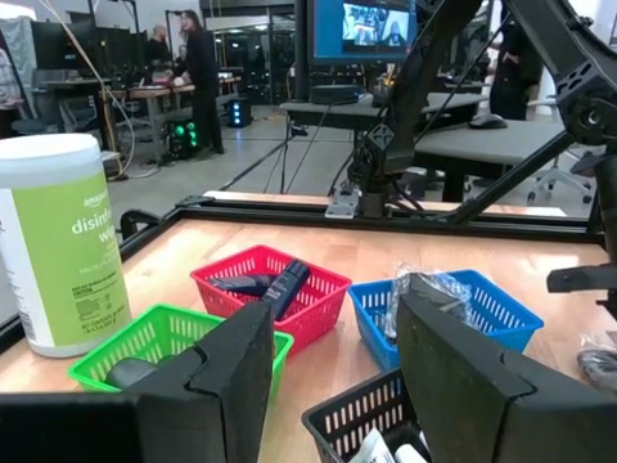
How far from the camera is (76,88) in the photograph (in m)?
3.638

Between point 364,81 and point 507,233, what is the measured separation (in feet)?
3.171

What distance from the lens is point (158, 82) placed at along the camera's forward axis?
4.155 metres

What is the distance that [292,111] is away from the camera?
1562 mm

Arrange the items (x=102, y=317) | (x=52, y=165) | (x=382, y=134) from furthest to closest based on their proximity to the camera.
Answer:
(x=382, y=134) > (x=102, y=317) > (x=52, y=165)

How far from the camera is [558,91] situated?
433 millimetres

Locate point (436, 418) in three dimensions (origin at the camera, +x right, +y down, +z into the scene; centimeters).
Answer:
(2.5, 3.7, 8.2)

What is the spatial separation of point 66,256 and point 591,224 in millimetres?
831

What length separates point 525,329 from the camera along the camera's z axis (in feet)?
1.265

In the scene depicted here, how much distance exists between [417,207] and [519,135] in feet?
2.685

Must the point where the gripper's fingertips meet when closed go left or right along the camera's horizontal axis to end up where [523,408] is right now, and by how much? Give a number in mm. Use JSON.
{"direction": "right", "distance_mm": 22}

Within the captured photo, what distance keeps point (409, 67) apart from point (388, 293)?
0.337 m

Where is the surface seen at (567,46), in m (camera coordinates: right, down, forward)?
(0.262, -0.187, 0.428)

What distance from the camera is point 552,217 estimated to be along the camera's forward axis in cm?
81.4

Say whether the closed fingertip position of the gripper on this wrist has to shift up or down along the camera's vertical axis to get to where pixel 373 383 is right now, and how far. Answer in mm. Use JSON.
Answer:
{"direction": "down", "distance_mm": 101}

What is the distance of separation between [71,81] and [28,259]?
3.824m

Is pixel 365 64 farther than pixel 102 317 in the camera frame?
Yes

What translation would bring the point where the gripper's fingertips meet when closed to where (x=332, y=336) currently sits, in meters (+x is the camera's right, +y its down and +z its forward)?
(0.020, 0.099, 0.365)

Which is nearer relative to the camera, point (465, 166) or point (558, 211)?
point (558, 211)

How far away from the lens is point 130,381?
346 millimetres

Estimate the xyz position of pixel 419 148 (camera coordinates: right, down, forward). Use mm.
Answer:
(343, -256, 1301)

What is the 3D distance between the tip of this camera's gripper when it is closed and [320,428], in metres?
0.231

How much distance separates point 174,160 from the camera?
4259 mm

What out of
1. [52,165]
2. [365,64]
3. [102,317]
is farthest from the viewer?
[365,64]

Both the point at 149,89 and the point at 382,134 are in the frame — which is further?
the point at 149,89

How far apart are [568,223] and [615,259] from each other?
456 millimetres

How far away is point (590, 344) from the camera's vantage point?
0.458 metres
